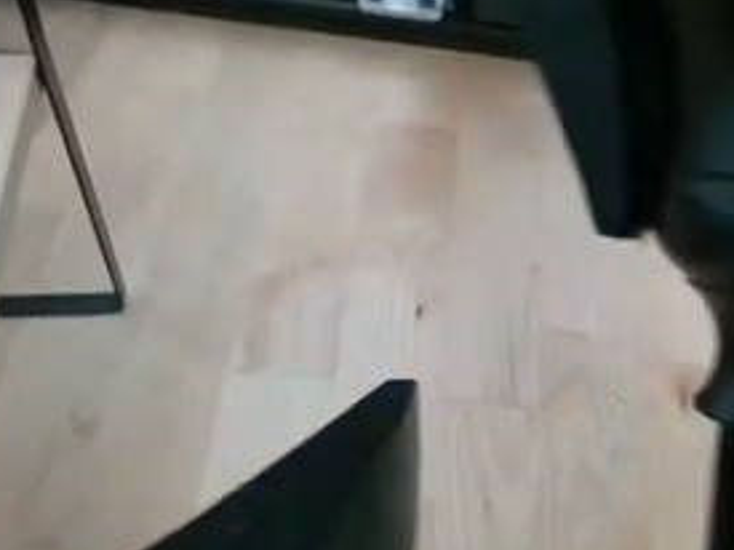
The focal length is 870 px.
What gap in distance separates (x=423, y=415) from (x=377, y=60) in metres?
0.229

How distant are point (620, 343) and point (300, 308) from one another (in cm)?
15.2

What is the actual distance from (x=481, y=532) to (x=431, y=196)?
178 mm

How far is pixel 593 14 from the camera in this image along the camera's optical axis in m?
0.075

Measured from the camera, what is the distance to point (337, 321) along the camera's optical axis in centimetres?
40.6

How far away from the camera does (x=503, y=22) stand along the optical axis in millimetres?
508

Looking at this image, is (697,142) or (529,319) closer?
(697,142)

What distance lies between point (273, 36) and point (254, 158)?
0.098 metres

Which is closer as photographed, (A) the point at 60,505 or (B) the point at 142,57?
(A) the point at 60,505

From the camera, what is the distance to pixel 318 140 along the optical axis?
0.471m

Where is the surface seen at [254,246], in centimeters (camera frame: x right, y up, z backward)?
(-5.2, 1.4, -42.9)

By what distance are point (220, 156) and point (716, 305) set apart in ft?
1.314

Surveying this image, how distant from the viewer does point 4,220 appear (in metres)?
0.256

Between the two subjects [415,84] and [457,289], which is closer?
[457,289]

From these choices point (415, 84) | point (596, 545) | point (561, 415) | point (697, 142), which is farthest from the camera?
point (415, 84)

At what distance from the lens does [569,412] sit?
15.06 inches

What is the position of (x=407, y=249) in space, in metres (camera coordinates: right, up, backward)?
(0.021, 0.013, -0.431)

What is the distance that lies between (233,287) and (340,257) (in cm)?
5.2

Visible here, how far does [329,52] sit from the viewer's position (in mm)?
513

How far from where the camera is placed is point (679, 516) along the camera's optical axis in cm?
35.5

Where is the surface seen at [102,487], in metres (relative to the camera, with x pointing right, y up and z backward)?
(-0.102, -0.084, -0.359)

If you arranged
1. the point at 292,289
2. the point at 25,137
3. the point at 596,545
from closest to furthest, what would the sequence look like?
the point at 25,137 < the point at 596,545 < the point at 292,289

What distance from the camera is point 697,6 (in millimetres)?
70
